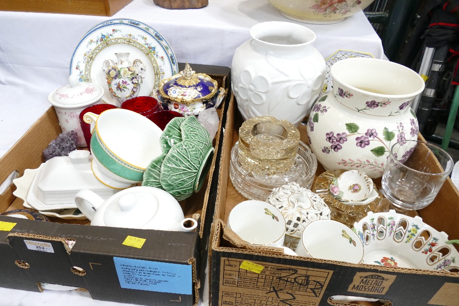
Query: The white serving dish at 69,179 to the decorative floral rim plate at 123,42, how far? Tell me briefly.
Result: 409 mm or so.
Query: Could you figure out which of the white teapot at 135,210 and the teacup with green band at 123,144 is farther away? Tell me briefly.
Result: Farther: the teacup with green band
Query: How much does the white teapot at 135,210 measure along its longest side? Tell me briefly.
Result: That's around 209 mm.
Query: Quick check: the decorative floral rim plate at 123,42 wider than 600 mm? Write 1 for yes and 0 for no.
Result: 0
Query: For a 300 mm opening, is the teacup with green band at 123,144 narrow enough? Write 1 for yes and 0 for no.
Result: 1
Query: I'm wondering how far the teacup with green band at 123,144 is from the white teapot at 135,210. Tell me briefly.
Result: approx 191 mm
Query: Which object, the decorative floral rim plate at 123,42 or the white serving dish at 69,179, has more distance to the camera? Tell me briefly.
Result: The farther one is the decorative floral rim plate.
